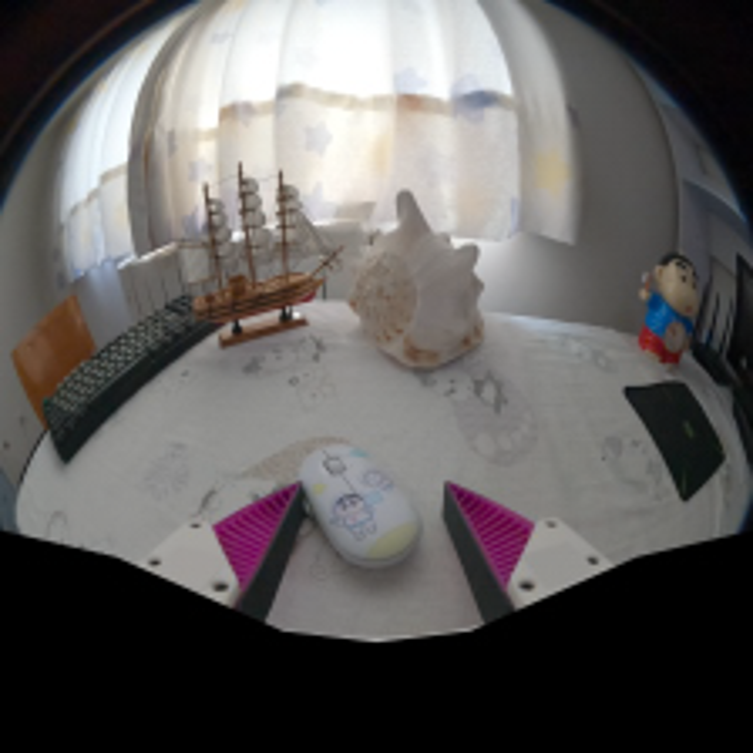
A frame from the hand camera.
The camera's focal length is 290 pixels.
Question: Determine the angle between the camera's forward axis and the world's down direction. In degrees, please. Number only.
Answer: 53

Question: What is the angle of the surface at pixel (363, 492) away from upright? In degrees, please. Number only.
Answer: 87

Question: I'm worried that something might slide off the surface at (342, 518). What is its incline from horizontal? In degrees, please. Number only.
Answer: 21

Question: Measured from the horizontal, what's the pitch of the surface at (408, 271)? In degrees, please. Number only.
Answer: 62

